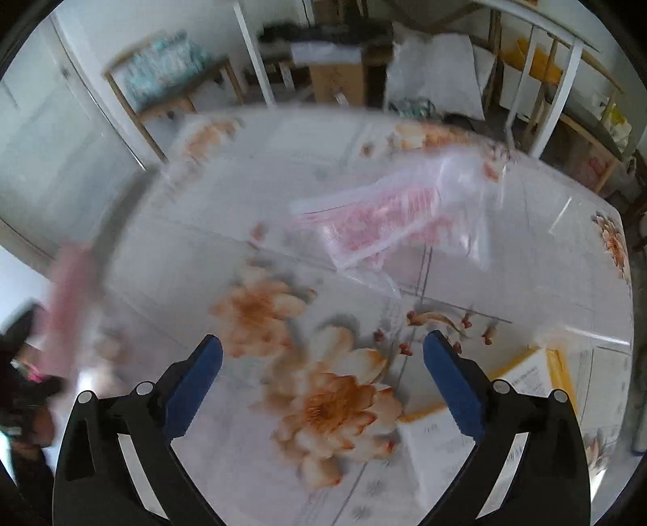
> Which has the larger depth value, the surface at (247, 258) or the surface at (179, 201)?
The surface at (179, 201).
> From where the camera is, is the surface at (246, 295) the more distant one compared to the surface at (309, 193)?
No.
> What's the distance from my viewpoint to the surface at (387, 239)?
19.0 cm.
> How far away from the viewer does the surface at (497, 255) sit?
17.1 cm.
